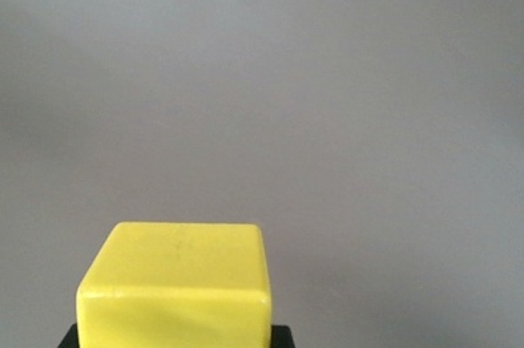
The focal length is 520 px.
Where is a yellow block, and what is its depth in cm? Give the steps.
Pixel: (174, 296)
Edges: (80, 337), (269, 337)
Span in the image = 269 - 80 = 189 px
True span ~ 4.9 cm
Depth = focal length * true span / span in the image = 520 * 4.9 / 189 = 13.5 cm
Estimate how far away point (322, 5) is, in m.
0.455
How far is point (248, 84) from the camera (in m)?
0.474
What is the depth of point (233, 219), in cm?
49.3
